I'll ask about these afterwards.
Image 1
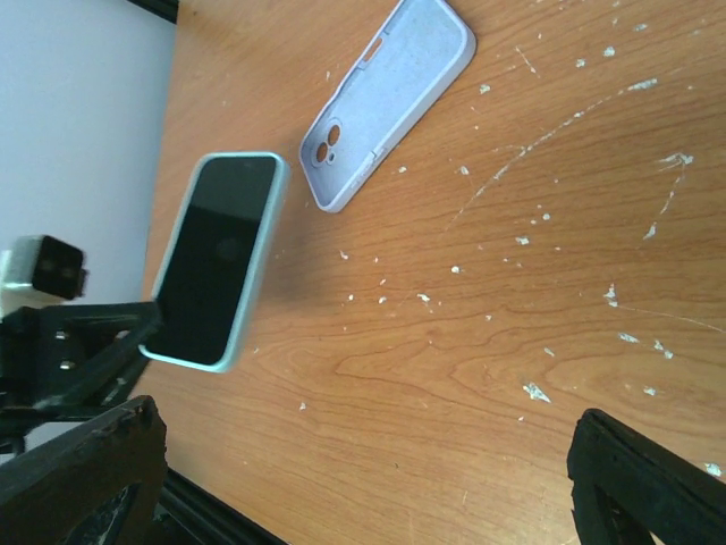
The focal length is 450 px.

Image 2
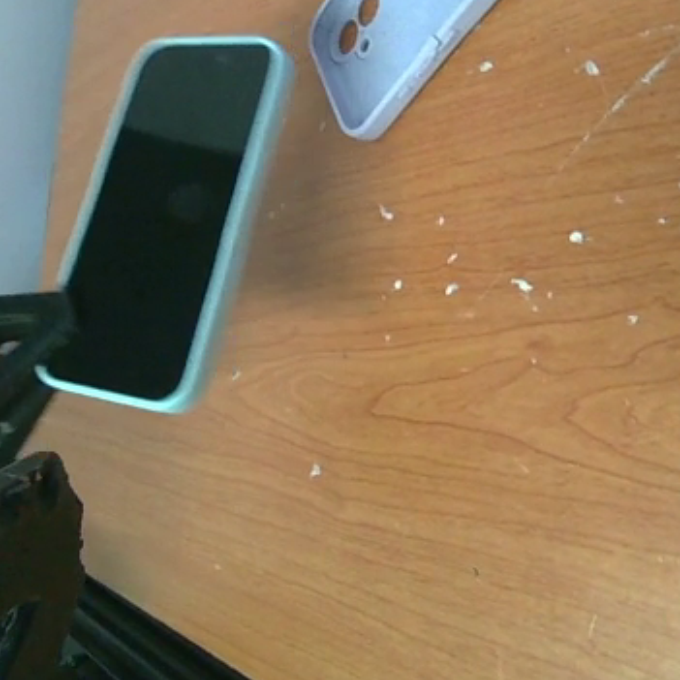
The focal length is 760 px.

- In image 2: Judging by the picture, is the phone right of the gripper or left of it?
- Left
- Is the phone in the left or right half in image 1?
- Left
